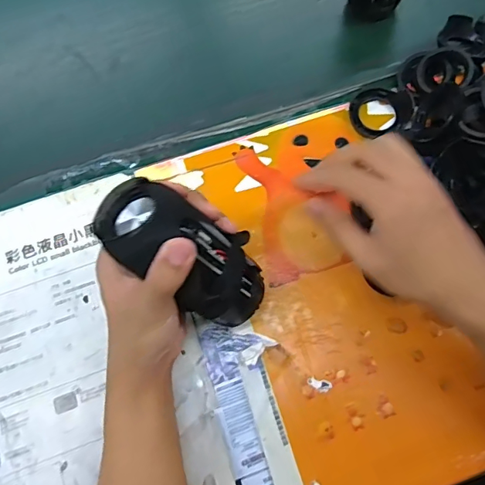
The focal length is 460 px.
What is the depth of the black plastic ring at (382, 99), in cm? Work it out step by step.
Opposite edges: (348, 114), (406, 114)
True span ≈ 6.3 cm
Apparent span = 406 - 348 = 58 px
Distance from the camera = focal length × true span / apparent span = 460 × 6.3 / 58 = 50.0 cm
